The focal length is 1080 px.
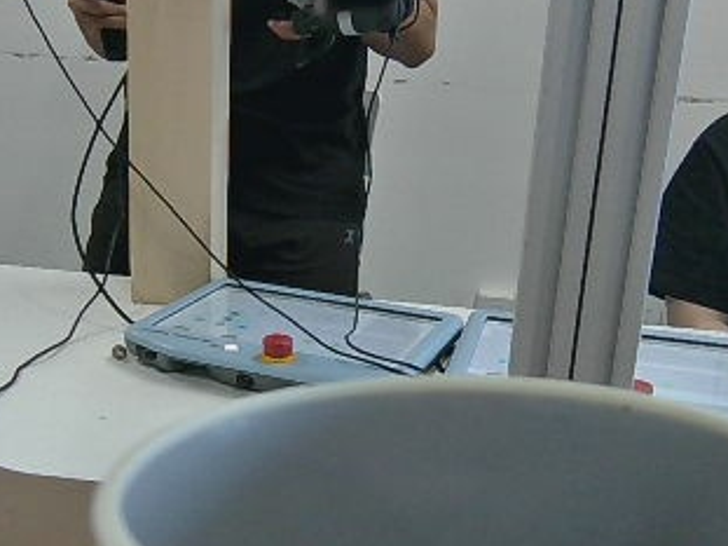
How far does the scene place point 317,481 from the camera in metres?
0.154

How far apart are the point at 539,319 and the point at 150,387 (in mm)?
568

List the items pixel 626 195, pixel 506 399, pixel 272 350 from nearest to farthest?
pixel 506 399 → pixel 626 195 → pixel 272 350

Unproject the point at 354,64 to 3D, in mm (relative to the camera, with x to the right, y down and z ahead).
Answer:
(-14, -303, 1585)

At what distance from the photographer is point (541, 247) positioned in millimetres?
522

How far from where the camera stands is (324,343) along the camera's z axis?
3.489ft

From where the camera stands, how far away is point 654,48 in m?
0.492

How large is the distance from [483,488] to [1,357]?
0.977m

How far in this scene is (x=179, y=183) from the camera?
1200 millimetres

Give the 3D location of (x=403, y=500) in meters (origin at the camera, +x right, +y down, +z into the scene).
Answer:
(0.006, 0.034, 0.161)

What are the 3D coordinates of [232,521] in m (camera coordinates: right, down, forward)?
(-0.017, 0.033, 0.142)

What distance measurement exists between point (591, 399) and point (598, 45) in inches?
14.42

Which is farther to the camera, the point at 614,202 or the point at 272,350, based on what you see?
the point at 272,350

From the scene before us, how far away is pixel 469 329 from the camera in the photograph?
44.17 inches

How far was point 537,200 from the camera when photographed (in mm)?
516

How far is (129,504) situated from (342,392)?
44 mm

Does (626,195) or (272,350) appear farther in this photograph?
(272,350)

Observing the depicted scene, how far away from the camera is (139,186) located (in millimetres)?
1202

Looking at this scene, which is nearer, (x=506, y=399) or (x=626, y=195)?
(x=506, y=399)

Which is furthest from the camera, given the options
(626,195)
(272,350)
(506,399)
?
(272,350)

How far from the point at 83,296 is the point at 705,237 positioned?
83.1 cm

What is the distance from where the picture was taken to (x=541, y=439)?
6.25 inches

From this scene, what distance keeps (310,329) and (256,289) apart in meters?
0.136
